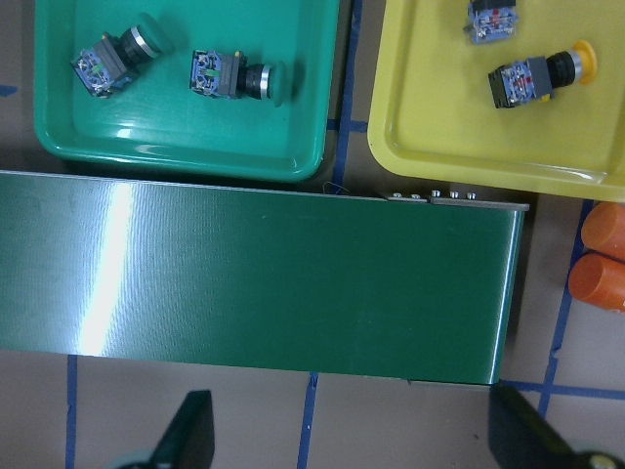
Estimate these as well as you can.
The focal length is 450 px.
**Depth reading at pixel <349, 80>?
[1] 4.0 centimeters [2] 18.8 centimeters [3] 8.6 centimeters [4] 40.8 centimeters**
4

**Order pixel <101, 448> and pixel <578, 45> by distance to the camera: which is closest?
[1] pixel <578, 45> [2] pixel <101, 448>**
1

**How much further from the camera does pixel <567, 371> appear to be than pixel <495, 177>?
[1] 6.4 centimeters [2] 11.0 centimeters**
1

